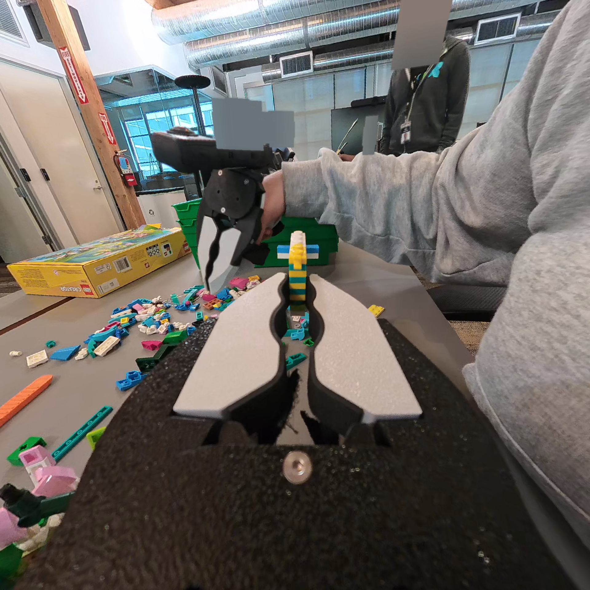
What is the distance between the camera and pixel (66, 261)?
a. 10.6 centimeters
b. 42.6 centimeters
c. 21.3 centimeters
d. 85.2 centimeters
b
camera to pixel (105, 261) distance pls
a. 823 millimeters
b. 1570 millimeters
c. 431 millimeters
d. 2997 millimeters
c
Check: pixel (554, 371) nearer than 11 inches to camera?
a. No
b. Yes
b
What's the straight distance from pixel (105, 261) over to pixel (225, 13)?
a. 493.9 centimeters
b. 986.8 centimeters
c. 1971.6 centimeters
a
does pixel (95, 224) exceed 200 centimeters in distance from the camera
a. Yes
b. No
a
